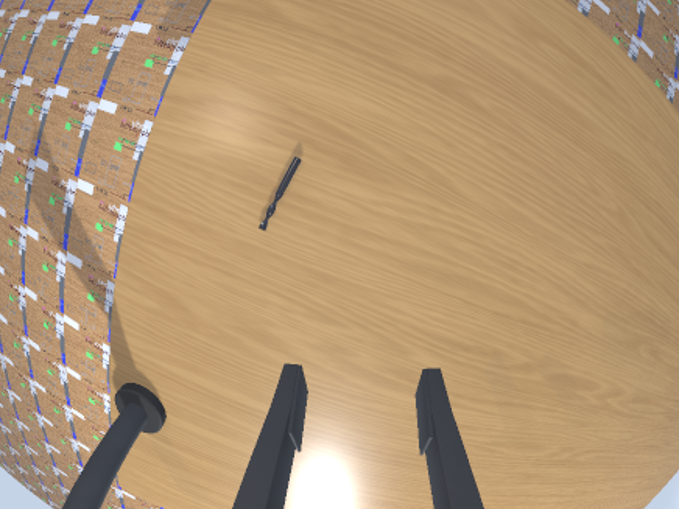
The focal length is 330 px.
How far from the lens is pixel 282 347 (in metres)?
0.399

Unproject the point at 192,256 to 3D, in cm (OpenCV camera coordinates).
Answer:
(-17.6, 0.1, 37.2)

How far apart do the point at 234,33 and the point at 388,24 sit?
0.174 metres

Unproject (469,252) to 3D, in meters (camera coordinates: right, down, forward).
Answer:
(0.152, -0.002, 0.368)

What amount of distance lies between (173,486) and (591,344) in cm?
79.3

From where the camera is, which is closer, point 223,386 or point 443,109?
point 443,109

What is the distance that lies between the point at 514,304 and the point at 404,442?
0.264 metres

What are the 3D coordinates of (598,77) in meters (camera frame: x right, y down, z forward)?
(0.342, -0.245, 0.305)

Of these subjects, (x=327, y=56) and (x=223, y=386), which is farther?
(x=223, y=386)

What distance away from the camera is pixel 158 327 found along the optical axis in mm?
397

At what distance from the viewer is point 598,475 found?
499 millimetres

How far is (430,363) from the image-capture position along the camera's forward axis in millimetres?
404

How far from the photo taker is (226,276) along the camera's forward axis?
0.378 meters

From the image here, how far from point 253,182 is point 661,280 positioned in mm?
653

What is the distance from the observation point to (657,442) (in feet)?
1.608

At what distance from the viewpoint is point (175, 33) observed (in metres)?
1.090

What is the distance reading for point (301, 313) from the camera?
38.8 centimetres

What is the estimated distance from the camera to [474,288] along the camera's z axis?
37.8 centimetres

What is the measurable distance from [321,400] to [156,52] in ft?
4.888

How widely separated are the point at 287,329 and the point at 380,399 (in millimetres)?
160
